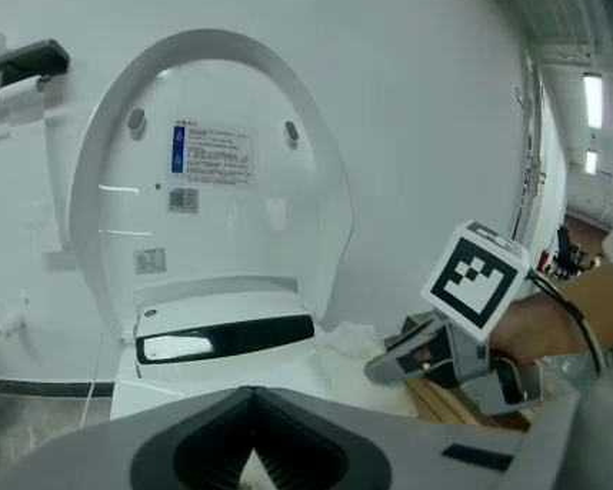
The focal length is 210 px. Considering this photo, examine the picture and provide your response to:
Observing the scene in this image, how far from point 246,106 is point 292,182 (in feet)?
0.52

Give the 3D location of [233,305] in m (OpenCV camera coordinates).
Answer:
(-0.125, 0.104, 0.350)

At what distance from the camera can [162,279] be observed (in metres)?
0.29

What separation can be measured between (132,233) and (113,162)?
116 millimetres

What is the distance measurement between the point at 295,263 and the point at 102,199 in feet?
1.14

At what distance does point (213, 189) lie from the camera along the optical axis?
13.05 inches

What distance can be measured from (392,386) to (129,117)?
1.689 ft

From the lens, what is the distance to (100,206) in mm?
225

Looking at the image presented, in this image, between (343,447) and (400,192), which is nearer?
(343,447)

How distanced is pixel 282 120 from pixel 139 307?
1.378 ft

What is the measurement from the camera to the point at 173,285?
301 mm

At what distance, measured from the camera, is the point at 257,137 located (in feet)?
1.21

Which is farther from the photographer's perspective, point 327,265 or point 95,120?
point 327,265

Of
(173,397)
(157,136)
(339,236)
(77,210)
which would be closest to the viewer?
(77,210)

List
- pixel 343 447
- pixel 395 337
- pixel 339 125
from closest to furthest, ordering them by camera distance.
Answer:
pixel 343 447
pixel 339 125
pixel 395 337

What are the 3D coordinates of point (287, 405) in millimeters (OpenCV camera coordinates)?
(-5, 68, 78)

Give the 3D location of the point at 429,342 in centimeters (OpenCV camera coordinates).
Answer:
(11.7, 8.3, 18.3)

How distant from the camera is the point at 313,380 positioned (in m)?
0.31

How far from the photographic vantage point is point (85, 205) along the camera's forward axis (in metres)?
0.19

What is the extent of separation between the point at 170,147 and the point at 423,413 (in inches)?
41.69

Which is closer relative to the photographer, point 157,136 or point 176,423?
point 176,423

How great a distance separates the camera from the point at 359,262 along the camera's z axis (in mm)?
804

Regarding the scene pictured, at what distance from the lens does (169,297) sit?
30.5 centimetres
